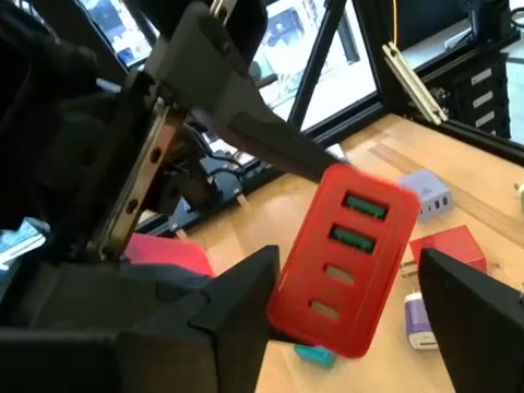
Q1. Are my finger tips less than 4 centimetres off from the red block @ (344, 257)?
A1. yes

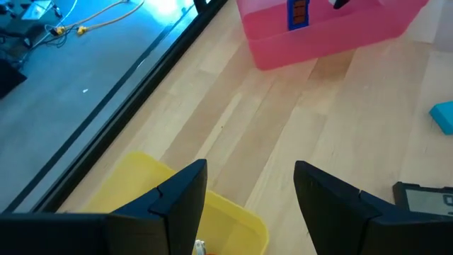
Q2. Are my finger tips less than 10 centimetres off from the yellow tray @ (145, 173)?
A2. no

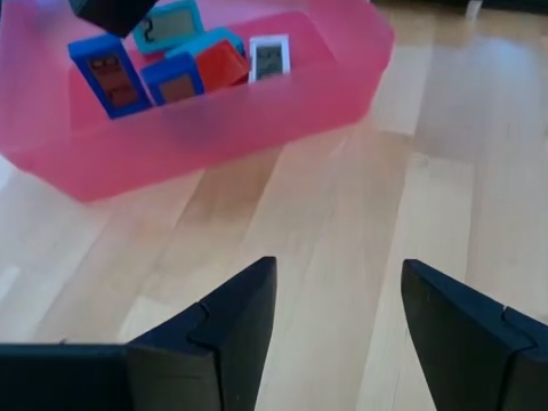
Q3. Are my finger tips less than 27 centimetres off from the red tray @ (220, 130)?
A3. yes

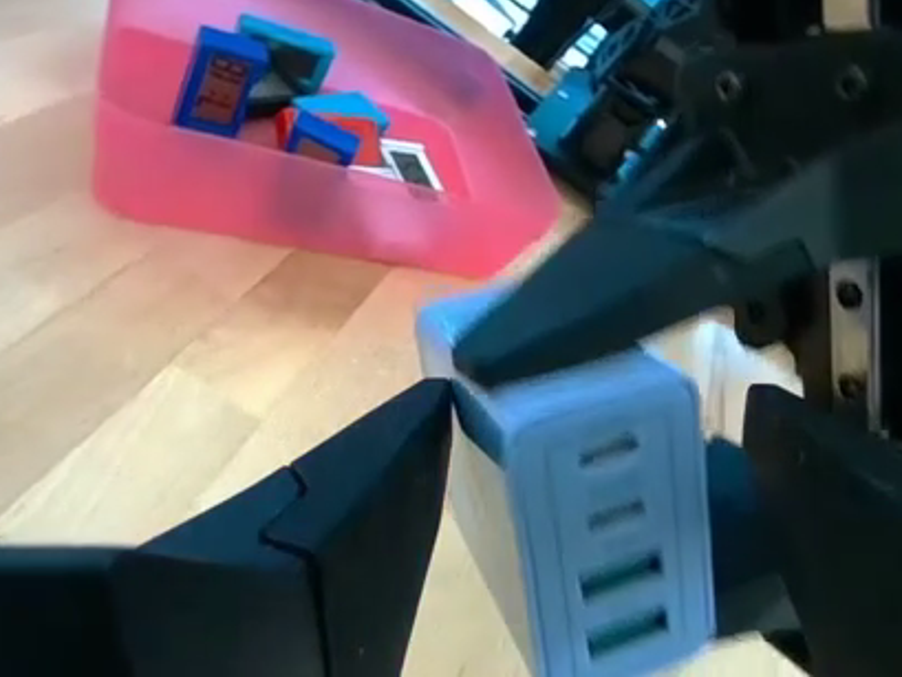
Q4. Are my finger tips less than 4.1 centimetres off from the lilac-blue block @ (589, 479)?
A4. yes

